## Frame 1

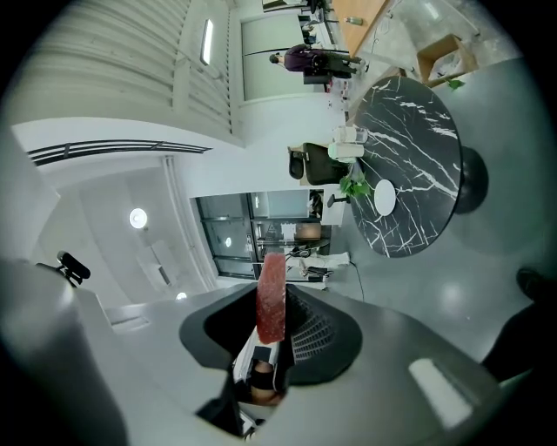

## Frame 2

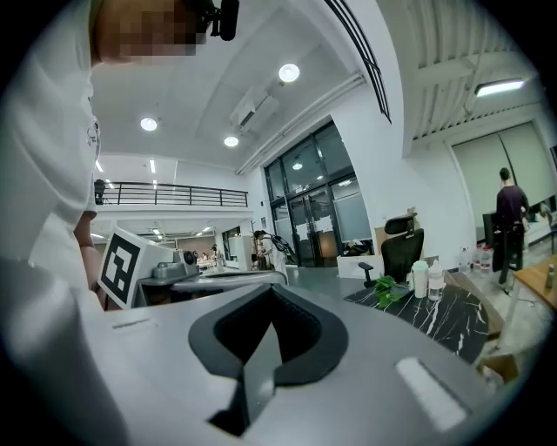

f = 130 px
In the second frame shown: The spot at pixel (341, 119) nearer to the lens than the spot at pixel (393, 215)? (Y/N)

N.

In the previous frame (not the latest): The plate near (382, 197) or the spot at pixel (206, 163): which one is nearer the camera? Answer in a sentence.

Between the plate near (382, 197) and the spot at pixel (206, 163), the one that comes first in depth is the plate near (382, 197).

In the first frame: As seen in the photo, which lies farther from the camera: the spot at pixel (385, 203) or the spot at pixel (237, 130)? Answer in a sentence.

Ranking the spot at pixel (385, 203) and the spot at pixel (237, 130) by depth, the farther comes out as the spot at pixel (237, 130).

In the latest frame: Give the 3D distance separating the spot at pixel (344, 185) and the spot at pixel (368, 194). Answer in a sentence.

Going straight from the spot at pixel (344, 185) to the spot at pixel (368, 194) covers 0.84 metres.

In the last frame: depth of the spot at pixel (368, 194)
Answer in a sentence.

As far as I can tell, the spot at pixel (368, 194) is 2.69 metres from the camera.

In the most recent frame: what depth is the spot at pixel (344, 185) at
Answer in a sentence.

The spot at pixel (344, 185) appears at a camera distance of 3.40 metres.

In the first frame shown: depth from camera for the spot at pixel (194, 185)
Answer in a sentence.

The spot at pixel (194, 185) has a depth from the camera of 3.56 metres.

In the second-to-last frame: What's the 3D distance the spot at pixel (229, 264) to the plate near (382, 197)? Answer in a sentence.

In the real scene, the spot at pixel (229, 264) and the plate near (382, 197) are separated by 5.62 metres, point to point.

